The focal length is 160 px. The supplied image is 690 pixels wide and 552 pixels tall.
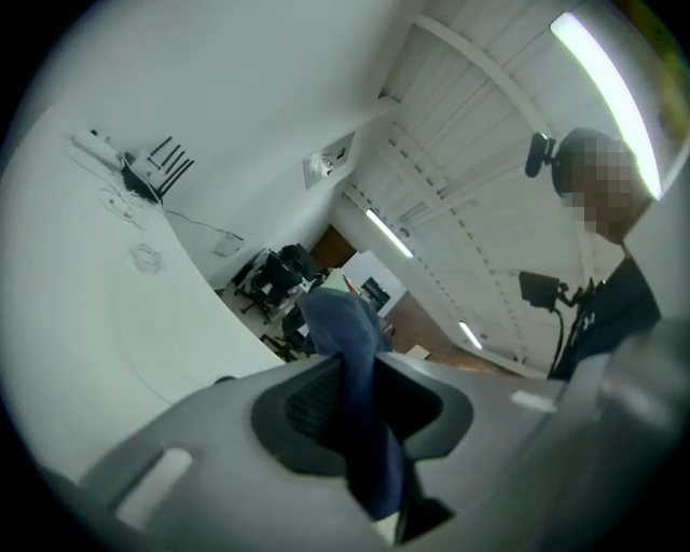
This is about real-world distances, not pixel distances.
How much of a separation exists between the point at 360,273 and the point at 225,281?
342.9cm

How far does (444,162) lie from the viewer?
4.871 feet

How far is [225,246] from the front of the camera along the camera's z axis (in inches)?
43.87

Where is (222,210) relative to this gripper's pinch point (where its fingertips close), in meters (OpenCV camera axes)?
(-0.845, -0.462, 0.740)

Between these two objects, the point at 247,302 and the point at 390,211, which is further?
the point at 390,211

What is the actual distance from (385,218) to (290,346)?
9.904 feet

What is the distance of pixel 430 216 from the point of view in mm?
2040

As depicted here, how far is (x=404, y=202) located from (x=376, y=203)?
30.61 inches

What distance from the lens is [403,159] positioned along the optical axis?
1.827 meters

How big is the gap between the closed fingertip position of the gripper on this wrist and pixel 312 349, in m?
1.562

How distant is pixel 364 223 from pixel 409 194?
61.69 inches

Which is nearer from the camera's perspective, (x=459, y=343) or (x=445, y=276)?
(x=445, y=276)

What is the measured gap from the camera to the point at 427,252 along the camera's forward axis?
3162mm

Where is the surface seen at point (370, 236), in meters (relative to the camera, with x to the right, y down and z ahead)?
(0.445, -0.899, 3.854)

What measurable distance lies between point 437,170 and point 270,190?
186.0 cm

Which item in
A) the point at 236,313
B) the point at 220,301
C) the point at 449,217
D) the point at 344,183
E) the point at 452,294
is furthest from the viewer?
the point at 452,294

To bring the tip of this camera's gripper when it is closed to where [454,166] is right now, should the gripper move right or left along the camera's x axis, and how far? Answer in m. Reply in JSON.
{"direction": "right", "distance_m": 1.130}

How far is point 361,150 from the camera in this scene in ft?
5.343

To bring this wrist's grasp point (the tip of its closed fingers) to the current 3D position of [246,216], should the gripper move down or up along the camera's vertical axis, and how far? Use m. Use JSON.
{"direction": "up", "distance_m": 0.497}

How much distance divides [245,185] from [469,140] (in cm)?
196.8

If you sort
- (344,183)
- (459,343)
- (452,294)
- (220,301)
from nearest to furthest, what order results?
(220,301) → (344,183) → (452,294) → (459,343)

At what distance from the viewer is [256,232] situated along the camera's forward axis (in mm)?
1396

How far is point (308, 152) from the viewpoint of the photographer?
1.056 m

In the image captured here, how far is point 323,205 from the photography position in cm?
309.2

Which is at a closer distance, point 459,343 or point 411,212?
point 411,212

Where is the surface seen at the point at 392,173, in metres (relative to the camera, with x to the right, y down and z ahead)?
(0.626, -1.544, 2.215)

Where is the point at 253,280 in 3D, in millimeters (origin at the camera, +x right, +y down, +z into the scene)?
(-1248, 91, 1883)
